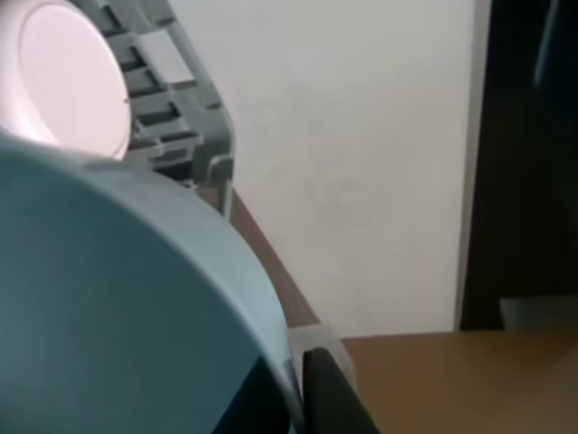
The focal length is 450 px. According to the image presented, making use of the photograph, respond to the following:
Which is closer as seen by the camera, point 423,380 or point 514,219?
point 514,219

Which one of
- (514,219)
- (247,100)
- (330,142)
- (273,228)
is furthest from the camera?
(514,219)

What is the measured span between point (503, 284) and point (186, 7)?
110.7cm

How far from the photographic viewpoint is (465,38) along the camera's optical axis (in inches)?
19.13

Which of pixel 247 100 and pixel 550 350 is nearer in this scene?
pixel 247 100

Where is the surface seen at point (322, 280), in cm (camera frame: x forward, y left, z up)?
(101.6, -7.5, -14.3)

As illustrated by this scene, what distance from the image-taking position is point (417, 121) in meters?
0.59

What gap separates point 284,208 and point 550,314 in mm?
971

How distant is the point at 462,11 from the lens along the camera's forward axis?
1.507 feet

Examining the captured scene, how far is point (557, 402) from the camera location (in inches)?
45.77

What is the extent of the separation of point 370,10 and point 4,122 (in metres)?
0.38

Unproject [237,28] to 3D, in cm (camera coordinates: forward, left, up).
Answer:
(47.8, 5.5, 20.2)

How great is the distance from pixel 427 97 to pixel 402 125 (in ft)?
0.18

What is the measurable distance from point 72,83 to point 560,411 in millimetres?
1350

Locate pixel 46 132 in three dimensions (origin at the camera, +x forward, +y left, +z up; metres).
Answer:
(0.212, 0.115, 0.040)

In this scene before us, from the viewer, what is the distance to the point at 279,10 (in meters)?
0.46

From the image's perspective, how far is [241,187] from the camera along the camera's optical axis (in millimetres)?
725

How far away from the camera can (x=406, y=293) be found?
1.07 meters

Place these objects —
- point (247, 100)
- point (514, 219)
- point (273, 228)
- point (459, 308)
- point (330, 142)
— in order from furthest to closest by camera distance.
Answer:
point (459, 308) > point (514, 219) > point (273, 228) > point (330, 142) > point (247, 100)

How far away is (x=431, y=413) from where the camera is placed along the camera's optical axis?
1.21 metres

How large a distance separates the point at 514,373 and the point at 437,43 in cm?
105.8

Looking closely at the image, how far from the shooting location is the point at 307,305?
3.626ft
